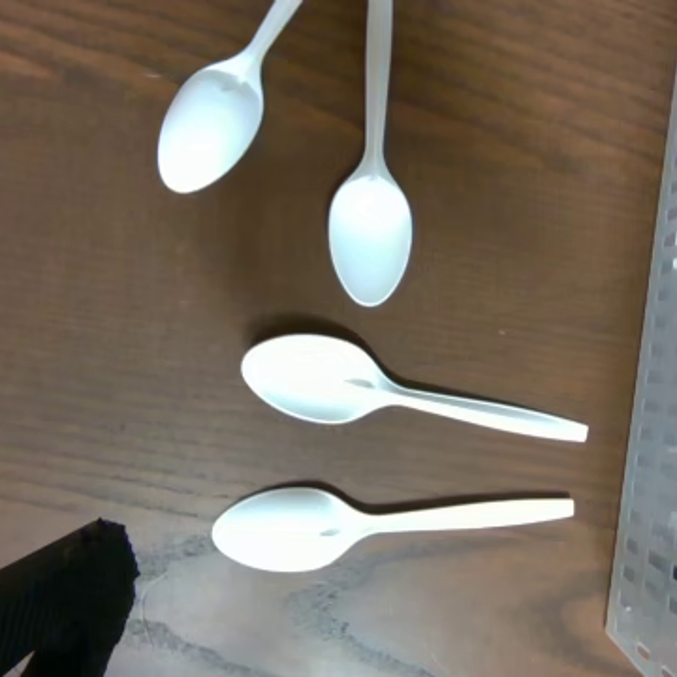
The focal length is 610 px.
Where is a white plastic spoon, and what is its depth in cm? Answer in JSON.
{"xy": [213, 115], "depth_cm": 26.2}
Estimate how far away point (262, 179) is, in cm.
27.2
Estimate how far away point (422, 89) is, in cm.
28.7
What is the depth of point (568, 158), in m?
0.303
